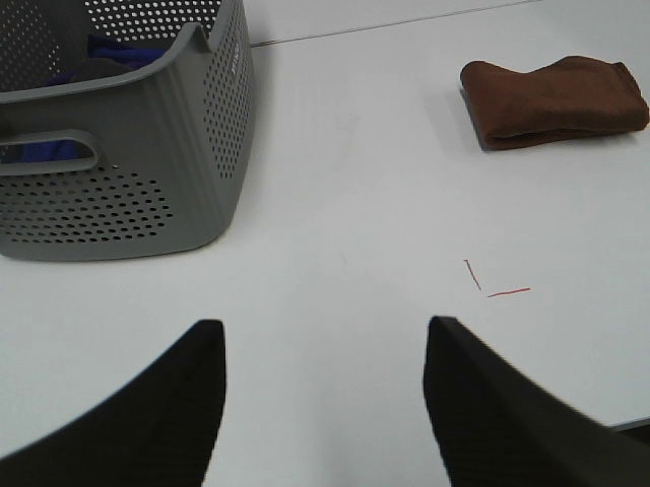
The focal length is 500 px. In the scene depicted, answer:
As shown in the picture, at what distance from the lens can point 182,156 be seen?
0.384 meters

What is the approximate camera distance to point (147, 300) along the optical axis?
44.0 cm

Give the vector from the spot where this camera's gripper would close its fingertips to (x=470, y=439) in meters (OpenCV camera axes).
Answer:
(0.027, 0.008, -0.029)

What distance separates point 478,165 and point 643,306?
0.195 m

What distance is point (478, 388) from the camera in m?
0.088

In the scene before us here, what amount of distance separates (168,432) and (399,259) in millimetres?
381

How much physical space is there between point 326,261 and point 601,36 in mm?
493

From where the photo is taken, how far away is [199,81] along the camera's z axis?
0.389 metres

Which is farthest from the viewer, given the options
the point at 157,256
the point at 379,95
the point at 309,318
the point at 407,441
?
the point at 379,95

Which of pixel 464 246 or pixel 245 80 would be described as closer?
pixel 464 246

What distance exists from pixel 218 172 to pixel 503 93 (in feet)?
0.993

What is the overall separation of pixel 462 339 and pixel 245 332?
1.083ft

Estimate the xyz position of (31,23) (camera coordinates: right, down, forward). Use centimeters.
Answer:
(-32.1, -21.8, 55.7)

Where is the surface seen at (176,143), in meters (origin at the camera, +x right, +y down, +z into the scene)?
(-0.109, -0.058, 0.372)

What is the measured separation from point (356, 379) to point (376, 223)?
15.5cm

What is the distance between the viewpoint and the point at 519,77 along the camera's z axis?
0.546 meters

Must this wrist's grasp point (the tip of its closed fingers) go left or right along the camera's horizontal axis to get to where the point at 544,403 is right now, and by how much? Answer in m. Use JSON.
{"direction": "right", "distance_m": 0.035}

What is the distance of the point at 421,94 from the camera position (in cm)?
60.3

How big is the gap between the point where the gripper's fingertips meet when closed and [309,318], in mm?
300

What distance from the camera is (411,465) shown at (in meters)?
0.339

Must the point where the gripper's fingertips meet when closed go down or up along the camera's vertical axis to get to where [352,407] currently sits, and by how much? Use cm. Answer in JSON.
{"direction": "down", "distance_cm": 10.4}

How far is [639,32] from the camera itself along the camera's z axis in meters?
0.652

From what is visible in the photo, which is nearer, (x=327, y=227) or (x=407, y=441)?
(x=407, y=441)

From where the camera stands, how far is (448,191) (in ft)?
1.637

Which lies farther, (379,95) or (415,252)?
(379,95)

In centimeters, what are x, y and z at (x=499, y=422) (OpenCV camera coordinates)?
(2.7, 3.1, 7.8)

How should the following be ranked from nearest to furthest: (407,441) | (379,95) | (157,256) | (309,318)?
(407,441) < (309,318) < (157,256) < (379,95)
